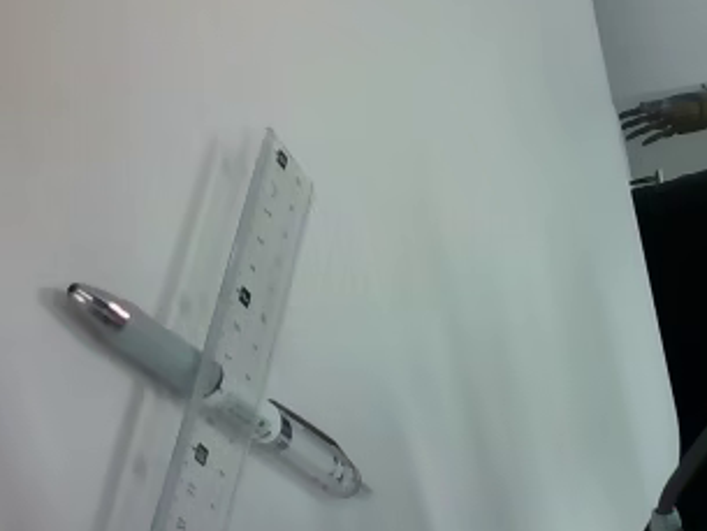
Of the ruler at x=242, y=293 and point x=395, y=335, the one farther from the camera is point x=395, y=335.
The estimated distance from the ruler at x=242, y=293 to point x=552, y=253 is 0.27 m.
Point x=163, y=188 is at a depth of 0.39 m.
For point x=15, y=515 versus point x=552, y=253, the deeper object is point x=552, y=253.
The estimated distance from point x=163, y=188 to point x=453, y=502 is 0.19 m.
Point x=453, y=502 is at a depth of 0.52 m.
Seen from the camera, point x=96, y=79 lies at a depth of 0.37 m.
